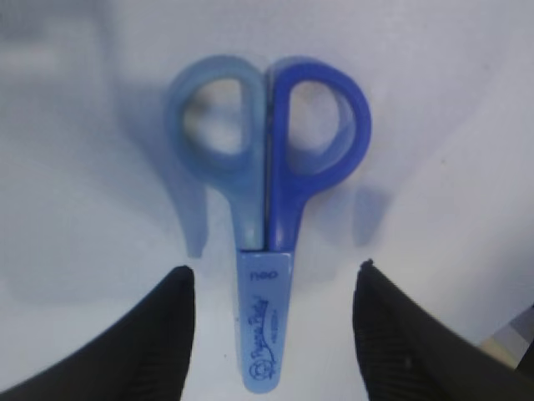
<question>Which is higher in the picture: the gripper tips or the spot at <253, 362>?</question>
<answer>the gripper tips</answer>
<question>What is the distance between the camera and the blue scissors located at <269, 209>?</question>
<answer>approximately 115 millimeters</answer>
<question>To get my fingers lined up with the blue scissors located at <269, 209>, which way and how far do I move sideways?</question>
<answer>left: 2 millimeters</answer>
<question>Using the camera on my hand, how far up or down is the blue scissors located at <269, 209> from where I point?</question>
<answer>up: 26 millimeters</answer>
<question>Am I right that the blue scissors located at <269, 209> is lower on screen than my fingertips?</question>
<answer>no</answer>
